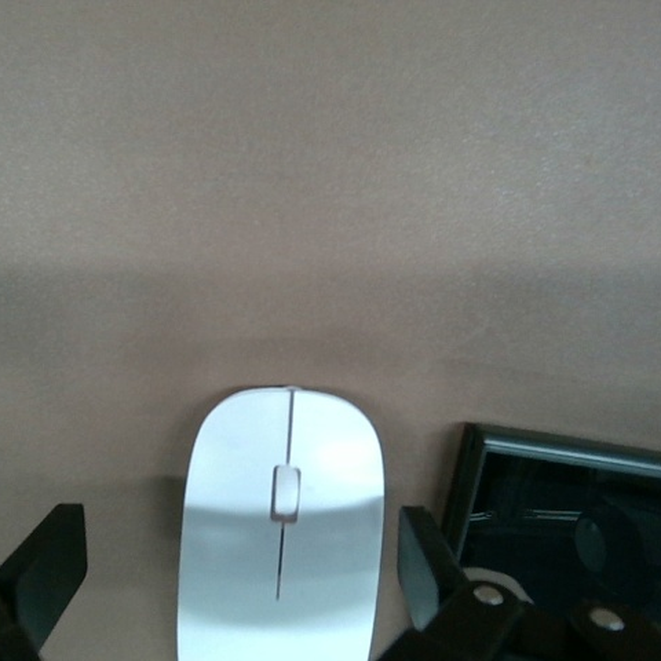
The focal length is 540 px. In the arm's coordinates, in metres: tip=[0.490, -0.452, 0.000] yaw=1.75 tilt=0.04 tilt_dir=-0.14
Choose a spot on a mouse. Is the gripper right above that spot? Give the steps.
Mouse: pixel (285, 481)
Spot straight below the gripper: (242, 538)
Gap right in the picture: about 0.013 m
Gap up in the picture: about 0.024 m
Picture right, in the arm's axes = (cos(yaw), sin(yaw)) = (cos(1.75), sin(1.75)) = (-0.178, 0.984)
Picture up, in the arm's axes = (-sin(yaw), cos(yaw)) = (-0.984, -0.178)
Move = gap right * picture right + gap up * picture up = 0.013 * (-0.178, 0.984) + 0.024 * (-0.984, -0.178) = (-0.026, 0.009) m
Goal = tip + move = (0.490, -0.452) + (-0.026, 0.009) = (0.464, -0.443) m
Length of the move = sqrt((-0.026)^2 + 0.009^2) = 0.028 m
Lined up (within 0.02 m)? 0.028 >= 0.02, so no
